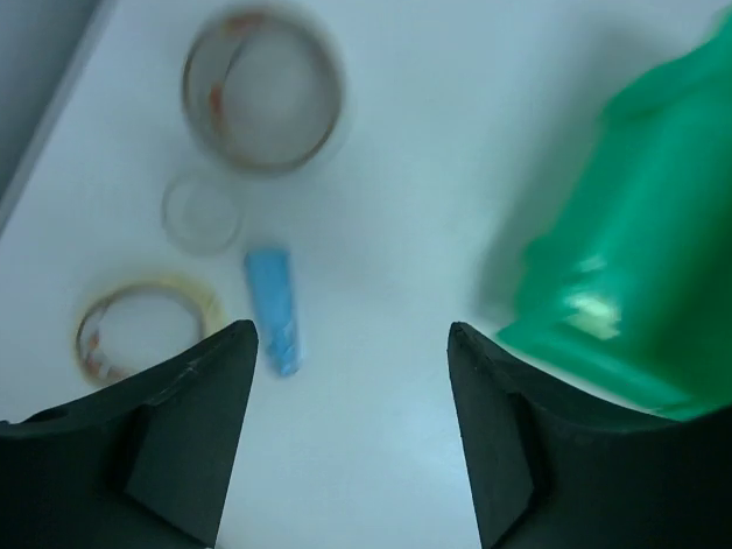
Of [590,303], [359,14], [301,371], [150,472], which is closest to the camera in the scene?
[150,472]

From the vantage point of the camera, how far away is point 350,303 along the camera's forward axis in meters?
0.284

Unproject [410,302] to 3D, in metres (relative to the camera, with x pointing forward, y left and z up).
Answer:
(0.281, -0.028, -0.017)

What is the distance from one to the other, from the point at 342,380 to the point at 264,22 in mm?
217

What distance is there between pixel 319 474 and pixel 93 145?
25.7cm

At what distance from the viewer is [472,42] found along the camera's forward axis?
249 millimetres

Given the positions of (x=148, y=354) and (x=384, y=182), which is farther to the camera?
(x=148, y=354)

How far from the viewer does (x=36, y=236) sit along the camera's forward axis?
291mm

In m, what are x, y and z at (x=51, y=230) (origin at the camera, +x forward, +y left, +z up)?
(0.289, 0.201, 0.028)

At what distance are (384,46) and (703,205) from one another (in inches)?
7.90

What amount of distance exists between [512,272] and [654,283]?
0.272 feet

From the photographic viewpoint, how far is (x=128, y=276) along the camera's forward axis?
0.954 feet

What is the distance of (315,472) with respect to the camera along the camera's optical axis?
1.023ft

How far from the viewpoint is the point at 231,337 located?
129mm

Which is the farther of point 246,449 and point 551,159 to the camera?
point 246,449

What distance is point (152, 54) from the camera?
0.861 ft

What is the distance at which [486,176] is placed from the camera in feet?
0.861

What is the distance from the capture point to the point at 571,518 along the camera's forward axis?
66mm

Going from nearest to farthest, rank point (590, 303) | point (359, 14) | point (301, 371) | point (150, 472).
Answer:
point (150, 472)
point (359, 14)
point (590, 303)
point (301, 371)

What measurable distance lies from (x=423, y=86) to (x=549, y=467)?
0.230 meters

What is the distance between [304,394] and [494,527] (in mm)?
214

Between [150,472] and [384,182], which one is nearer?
[150,472]

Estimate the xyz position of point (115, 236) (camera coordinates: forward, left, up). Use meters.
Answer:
(0.286, 0.158, 0.024)
